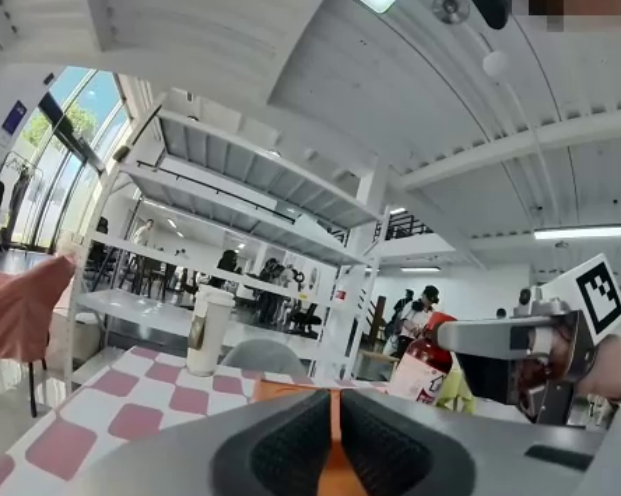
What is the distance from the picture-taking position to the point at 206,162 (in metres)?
1.71

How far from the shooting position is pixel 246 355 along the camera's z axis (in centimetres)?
69.6

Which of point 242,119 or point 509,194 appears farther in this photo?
point 242,119

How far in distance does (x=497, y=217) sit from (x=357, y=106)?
101.29 inches

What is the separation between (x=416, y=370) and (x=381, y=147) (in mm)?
2674

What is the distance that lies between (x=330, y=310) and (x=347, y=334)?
0.30 meters

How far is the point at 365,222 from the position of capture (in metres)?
2.02

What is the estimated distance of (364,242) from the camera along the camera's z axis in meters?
2.26

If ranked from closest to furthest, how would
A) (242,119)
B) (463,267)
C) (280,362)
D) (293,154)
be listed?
(280,362)
(463,267)
(242,119)
(293,154)

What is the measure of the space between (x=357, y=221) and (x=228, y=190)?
5633 mm

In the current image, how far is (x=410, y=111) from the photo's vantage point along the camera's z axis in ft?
5.78

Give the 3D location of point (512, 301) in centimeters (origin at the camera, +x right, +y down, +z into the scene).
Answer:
(412.9, 91.5, 312.0)

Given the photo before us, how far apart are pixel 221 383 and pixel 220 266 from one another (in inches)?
107.10

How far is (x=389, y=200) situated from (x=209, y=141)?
2361 mm

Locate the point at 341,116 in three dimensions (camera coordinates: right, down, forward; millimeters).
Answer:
(304, -1411, 2124)

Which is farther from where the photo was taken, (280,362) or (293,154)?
(293,154)

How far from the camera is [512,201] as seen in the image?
2.12 m

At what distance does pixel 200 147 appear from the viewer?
1497mm

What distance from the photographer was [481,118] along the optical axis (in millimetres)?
1455

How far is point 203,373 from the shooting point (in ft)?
1.27

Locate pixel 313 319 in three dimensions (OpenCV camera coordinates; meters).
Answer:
(0.047, 1.221, 3.480)

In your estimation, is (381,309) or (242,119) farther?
(242,119)

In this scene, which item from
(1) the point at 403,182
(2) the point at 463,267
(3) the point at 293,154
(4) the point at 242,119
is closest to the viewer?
(1) the point at 403,182
